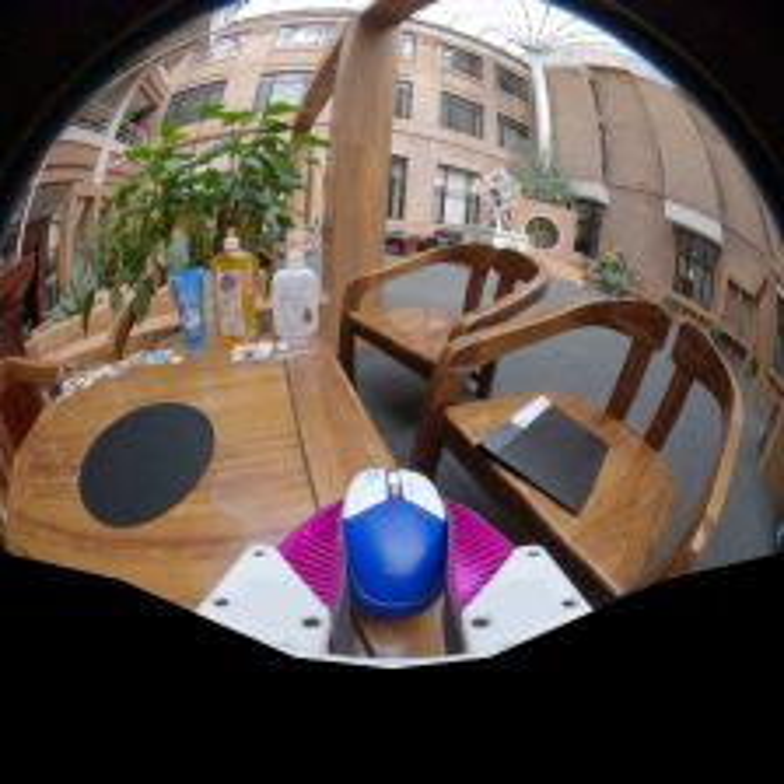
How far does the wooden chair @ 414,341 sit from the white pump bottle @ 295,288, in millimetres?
569

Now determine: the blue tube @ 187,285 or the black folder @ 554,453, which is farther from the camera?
black folder

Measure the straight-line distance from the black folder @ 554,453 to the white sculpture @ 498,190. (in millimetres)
6239

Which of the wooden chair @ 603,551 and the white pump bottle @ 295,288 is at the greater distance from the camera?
white pump bottle

